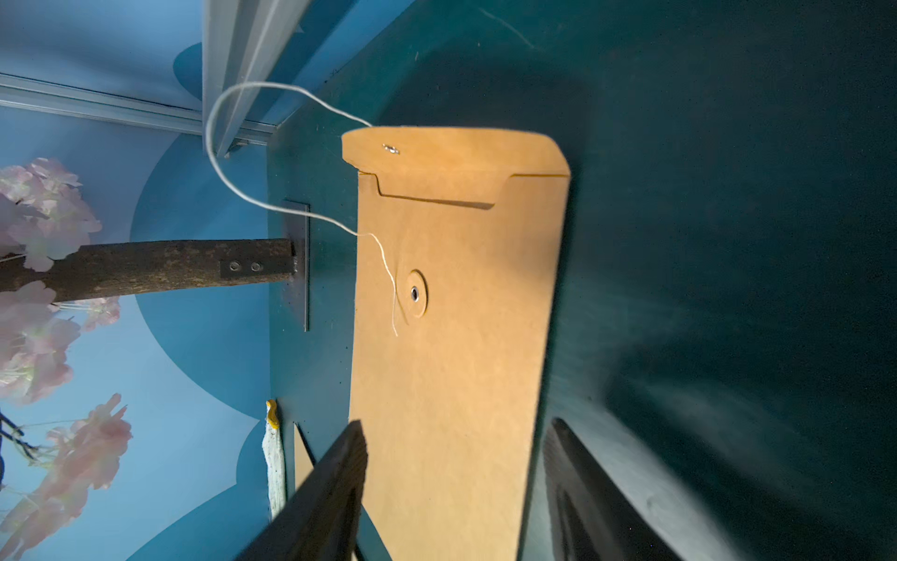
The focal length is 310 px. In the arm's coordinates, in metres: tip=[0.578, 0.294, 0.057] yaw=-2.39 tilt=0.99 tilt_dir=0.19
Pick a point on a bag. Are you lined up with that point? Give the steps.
Bag: at (456, 316)
Where the gripper would land if it went straight down: (531, 407)
Offset right in the image ~ -0.044 m
Offset up in the image ~ 0.026 m
Image right, in the arm's axes = (cos(yaw), sin(yaw)) = (cos(-2.39), sin(-2.39)) = (-0.731, -0.683)
Image up, in the arm's axes = (-sin(yaw), cos(yaw)) = (0.683, -0.731)
Move = offset right * image right + offset up * image up = -0.044 * (-0.731, -0.683) + 0.026 * (0.683, -0.731) = (0.050, 0.011) m
Goal = tip + move = (0.578, 0.294) + (0.050, 0.011) = (0.628, 0.305) m
Length of the move = sqrt(0.050**2 + 0.011**2) = 0.051 m
Lined up (within 0.02 m)? 0.051 >= 0.02, so no
